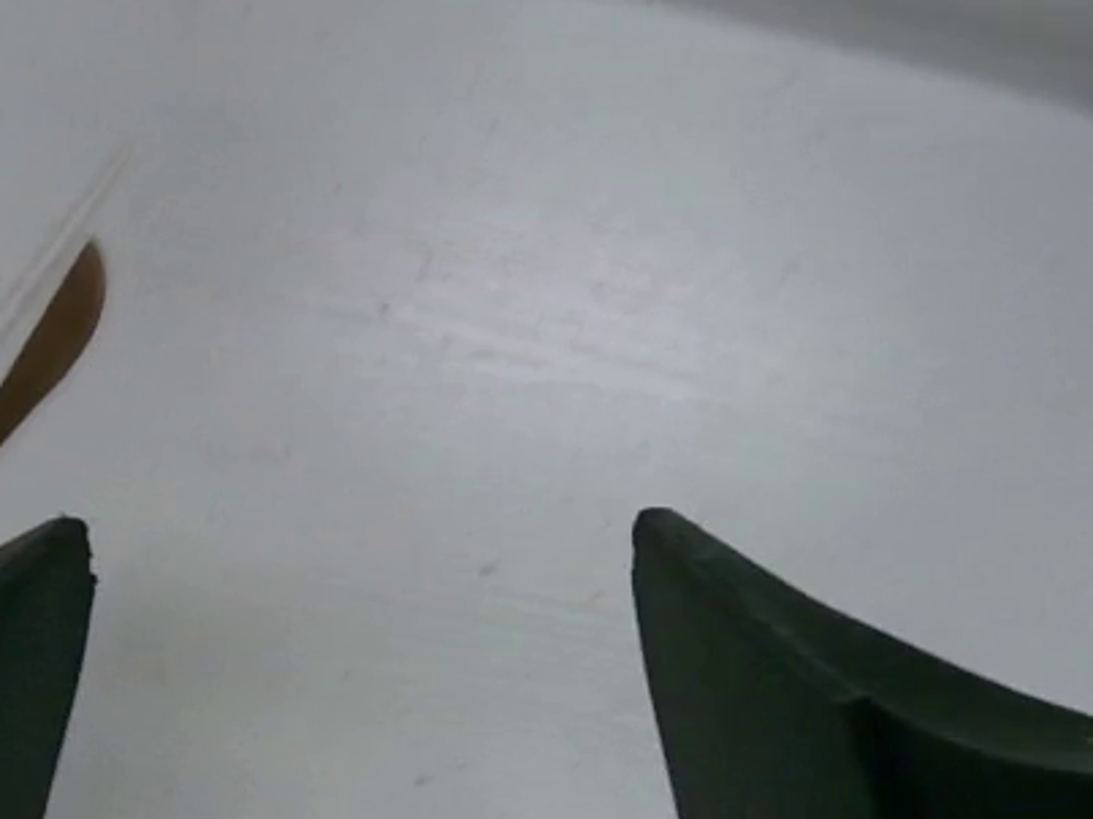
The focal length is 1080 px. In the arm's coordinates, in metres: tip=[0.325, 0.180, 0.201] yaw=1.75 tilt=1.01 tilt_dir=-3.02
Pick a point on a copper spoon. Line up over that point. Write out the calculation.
Copper spoon: at (63, 329)
Going straight down, the gripper lands at: (334, 540)
Gap right in the picture: about -0.077 m
Gap up in the picture: about 0.062 m
Picture right, in the arm's axes = (cos(yaw), sin(yaw)) = (cos(1.75), sin(1.75)) = (-0.178, 0.984)
Picture up, in the arm's axes = (-sin(yaw), cos(yaw)) = (-0.984, -0.178)
Move = gap right * picture right + gap up * picture up = -0.077 * (-0.178, 0.984) + 0.062 * (-0.984, -0.178) = (-0.047, -0.087) m
Goal = tip + move = (0.325, 0.180) + (-0.047, -0.087) = (0.278, 0.093) m
Distance to move = sqrt((-0.047)^2 + (-0.087)^2) = 0.099 m
Lined up before moving (within 0.02 m)? 0.099 >= 0.02, so no
